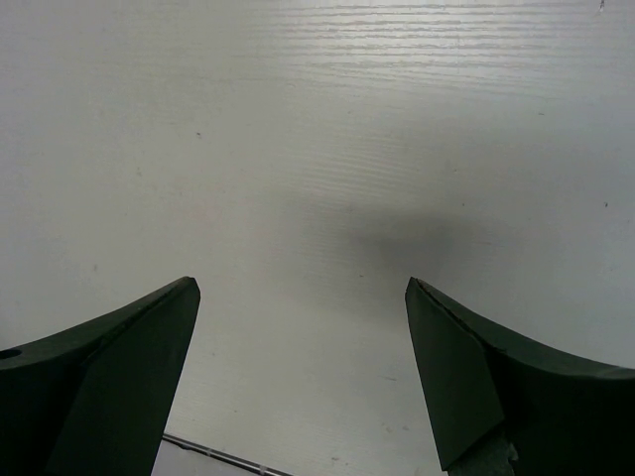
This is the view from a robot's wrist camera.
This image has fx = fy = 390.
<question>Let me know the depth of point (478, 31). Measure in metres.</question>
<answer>Roughly 0.218 metres.</answer>
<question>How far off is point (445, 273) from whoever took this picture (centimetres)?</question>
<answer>Roughly 27.5 centimetres.</answer>
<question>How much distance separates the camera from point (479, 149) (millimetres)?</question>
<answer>Roughly 240 millimetres.</answer>
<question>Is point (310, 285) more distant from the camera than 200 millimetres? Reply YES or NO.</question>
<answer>YES.</answer>
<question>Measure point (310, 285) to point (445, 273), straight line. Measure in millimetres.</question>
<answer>Roughly 105 millimetres.</answer>
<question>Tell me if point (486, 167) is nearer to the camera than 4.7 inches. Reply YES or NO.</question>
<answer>NO.</answer>
